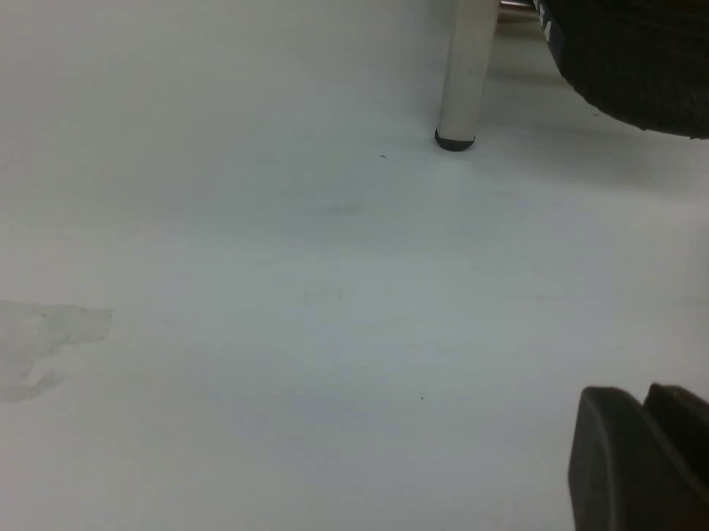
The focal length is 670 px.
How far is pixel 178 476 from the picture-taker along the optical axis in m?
0.229

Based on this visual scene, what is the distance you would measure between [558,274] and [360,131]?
0.153m

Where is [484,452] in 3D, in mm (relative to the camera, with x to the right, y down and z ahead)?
(48, 69, 243)

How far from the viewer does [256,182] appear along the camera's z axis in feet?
1.174

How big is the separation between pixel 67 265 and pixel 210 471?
0.127 metres

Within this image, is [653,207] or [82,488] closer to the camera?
[82,488]

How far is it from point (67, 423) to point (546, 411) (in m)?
0.178

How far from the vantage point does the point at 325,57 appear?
470 mm

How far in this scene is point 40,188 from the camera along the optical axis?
0.342 meters

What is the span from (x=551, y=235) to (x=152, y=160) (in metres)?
0.215

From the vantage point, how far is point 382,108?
0.425 metres

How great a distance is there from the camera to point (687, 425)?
0.327 feet

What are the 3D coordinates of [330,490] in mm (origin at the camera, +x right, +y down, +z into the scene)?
(-8, 77, 229)

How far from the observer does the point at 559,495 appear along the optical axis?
232 millimetres

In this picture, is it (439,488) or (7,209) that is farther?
(7,209)

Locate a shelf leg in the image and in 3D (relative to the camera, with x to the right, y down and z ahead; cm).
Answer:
(463, 74), at (5.8, -10.1, 35.2)

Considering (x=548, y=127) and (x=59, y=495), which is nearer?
(x=59, y=495)

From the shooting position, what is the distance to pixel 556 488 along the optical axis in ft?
0.767
